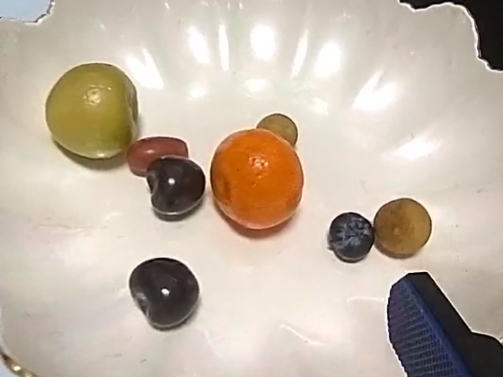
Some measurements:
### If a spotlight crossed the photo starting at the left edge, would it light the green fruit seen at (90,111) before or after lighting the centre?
Before

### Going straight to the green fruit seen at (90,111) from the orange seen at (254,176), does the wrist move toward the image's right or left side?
Left

